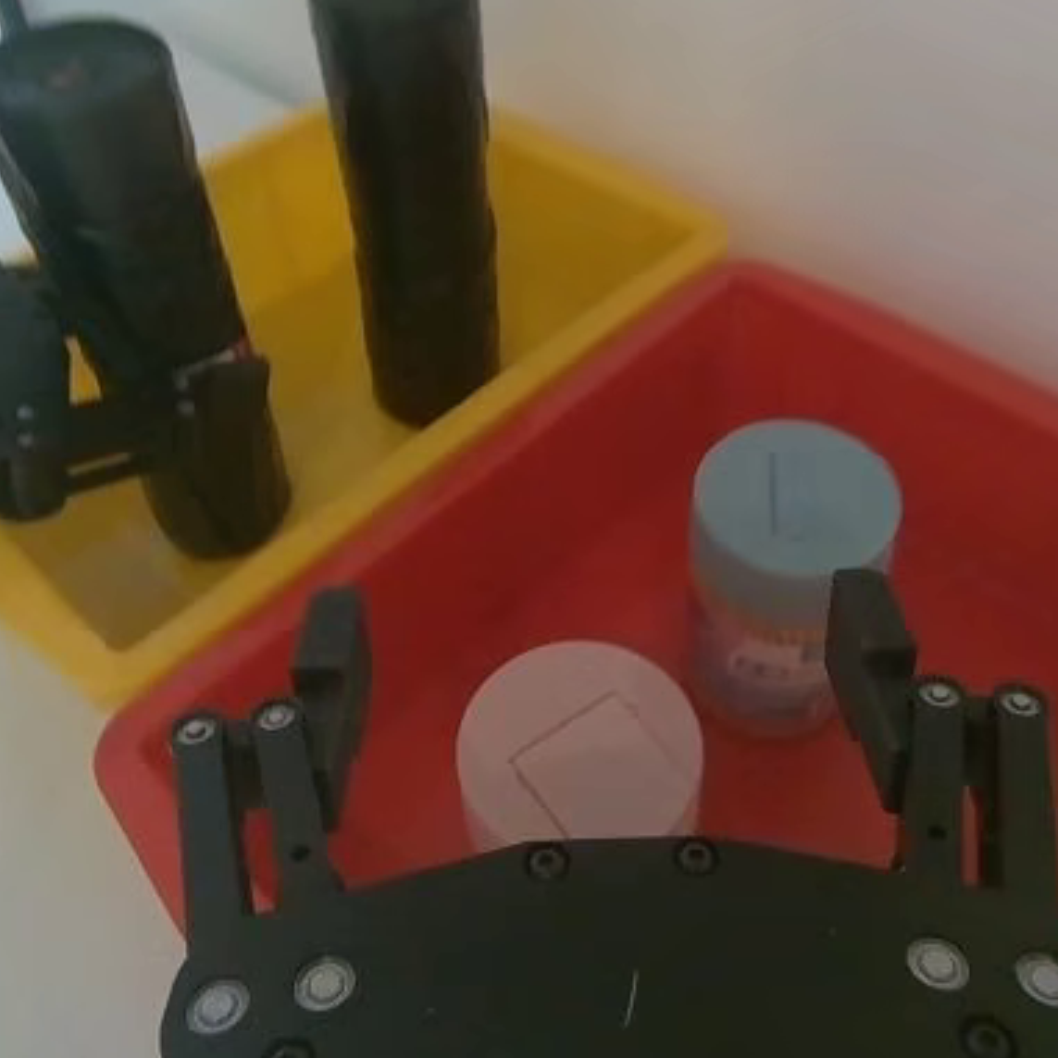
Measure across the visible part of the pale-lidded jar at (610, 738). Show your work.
Physical size ≈ 4.8 cm
Opposite edges: (458, 750), (701, 732)
Size in pixels = √((701 − 458)² + (750 − 732)²) = 244 px
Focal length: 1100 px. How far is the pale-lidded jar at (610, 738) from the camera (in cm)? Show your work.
Depth = focal length × physical size / size in pixels = 1100 × 4.8 / 244 = 21.6 cm
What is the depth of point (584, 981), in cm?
10.3
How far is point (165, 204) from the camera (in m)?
0.265
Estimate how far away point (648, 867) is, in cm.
11.4
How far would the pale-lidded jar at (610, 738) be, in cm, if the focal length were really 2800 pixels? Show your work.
Depth = focal length × physical size / size in pixels = 2800 × 4.8 / 244 = 55.1 cm
